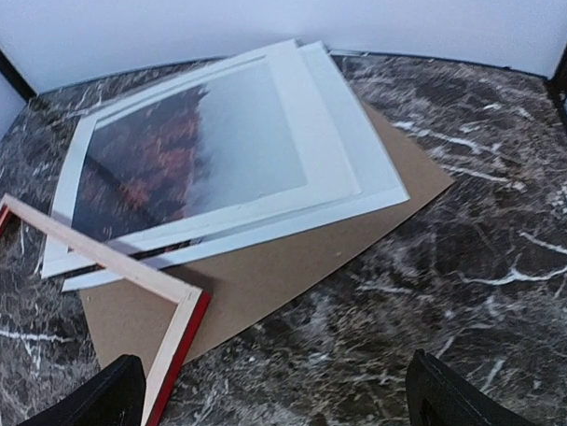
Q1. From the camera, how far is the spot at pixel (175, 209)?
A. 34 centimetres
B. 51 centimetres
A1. A. 34 centimetres

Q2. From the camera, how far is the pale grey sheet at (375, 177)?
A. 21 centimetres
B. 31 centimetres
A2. B. 31 centimetres

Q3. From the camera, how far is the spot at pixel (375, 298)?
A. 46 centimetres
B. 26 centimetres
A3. B. 26 centimetres

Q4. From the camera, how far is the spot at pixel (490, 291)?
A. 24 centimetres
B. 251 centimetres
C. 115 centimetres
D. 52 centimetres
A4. A. 24 centimetres

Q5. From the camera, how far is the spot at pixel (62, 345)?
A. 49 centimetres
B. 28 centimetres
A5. B. 28 centimetres

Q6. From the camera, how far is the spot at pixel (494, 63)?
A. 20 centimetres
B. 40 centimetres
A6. B. 40 centimetres

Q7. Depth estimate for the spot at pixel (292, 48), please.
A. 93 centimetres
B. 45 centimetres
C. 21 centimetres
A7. B. 45 centimetres

